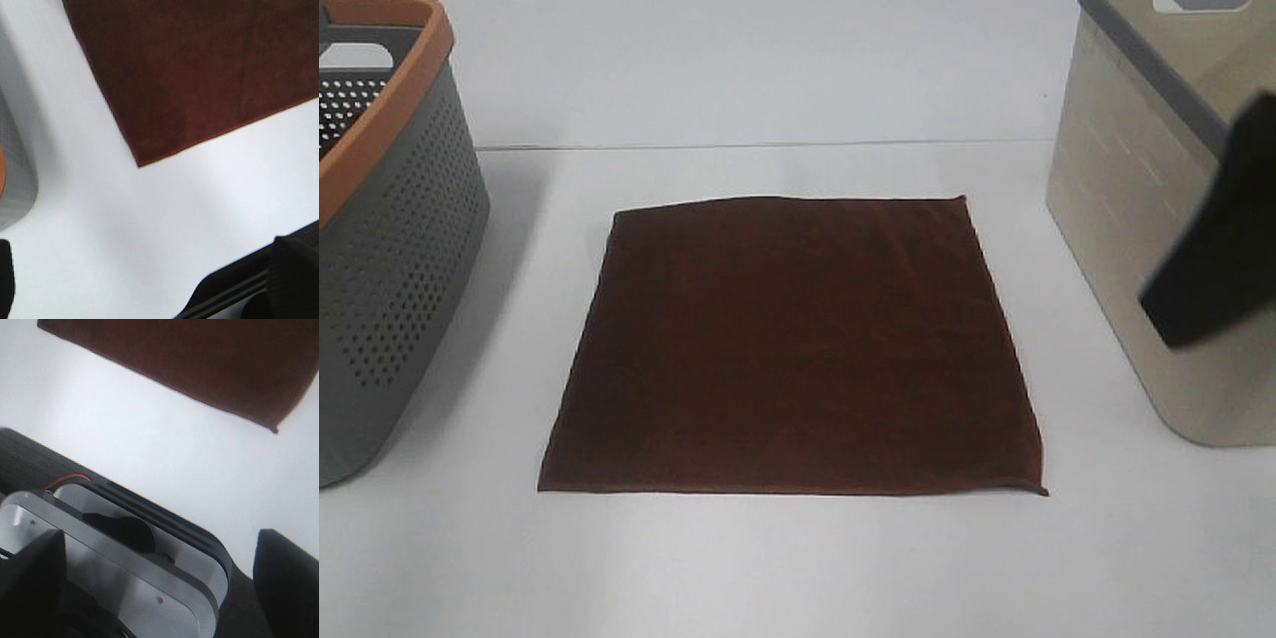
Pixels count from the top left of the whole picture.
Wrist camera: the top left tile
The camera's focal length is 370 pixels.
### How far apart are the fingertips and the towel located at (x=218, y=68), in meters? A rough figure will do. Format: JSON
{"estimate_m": 0.38}

